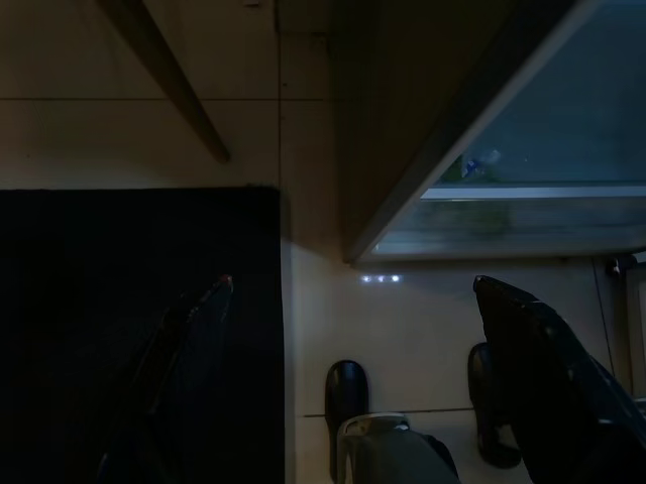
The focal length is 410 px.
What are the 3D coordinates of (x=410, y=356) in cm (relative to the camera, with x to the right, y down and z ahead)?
(14.4, 19.2, 67.9)

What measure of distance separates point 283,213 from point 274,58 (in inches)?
12.53

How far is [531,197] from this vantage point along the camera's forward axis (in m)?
0.428

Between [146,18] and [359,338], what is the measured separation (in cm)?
53.8

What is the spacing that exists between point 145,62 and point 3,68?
1.854 ft

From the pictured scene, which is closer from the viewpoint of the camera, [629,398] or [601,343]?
[629,398]

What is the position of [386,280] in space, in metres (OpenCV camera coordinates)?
(0.107, 0.067, 0.704)

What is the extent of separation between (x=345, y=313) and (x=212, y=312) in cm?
60.3

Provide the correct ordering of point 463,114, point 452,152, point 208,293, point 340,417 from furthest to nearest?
1. point 340,417
2. point 452,152
3. point 463,114
4. point 208,293

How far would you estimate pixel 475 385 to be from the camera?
66.3 cm

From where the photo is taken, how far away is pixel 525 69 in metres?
0.178

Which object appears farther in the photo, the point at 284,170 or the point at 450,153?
the point at 284,170

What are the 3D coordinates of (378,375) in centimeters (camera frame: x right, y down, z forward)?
(8.8, 22.1, 66.8)

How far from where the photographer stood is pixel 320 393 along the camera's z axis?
0.656 meters

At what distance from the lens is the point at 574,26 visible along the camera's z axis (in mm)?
152

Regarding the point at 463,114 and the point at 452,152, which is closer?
the point at 463,114

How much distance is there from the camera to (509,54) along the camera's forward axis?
170 millimetres

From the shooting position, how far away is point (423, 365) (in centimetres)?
67.8

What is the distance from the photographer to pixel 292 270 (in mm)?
693

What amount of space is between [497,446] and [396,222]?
1.473 feet

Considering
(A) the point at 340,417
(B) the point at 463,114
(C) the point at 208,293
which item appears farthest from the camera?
(A) the point at 340,417

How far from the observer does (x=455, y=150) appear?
261 mm

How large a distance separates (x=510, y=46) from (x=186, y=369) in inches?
6.77
